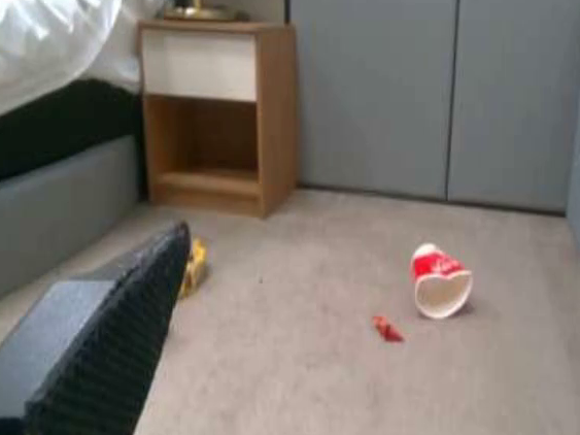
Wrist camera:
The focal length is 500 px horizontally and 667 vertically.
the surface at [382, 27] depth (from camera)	1.6 metres
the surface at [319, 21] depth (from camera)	1.7 metres
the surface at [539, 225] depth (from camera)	1.5 metres
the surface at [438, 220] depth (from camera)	1.5 metres
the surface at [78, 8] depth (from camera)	1.3 metres
